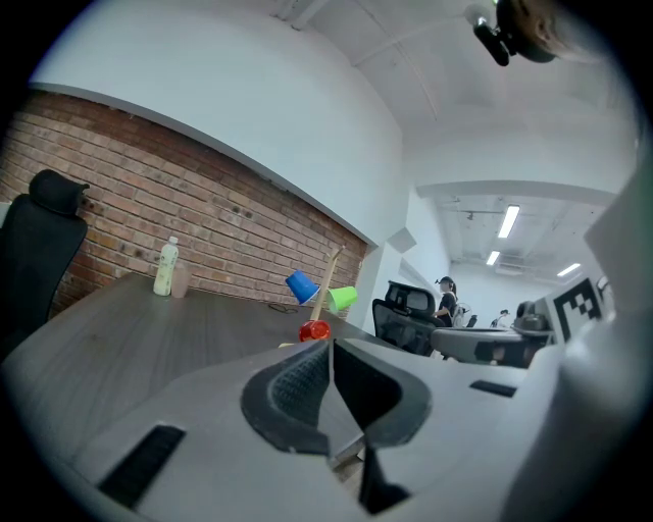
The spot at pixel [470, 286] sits 4.22 meters from the camera.
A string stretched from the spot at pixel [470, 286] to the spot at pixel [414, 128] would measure 5.42 meters.
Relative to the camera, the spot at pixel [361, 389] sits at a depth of 0.07 meters.
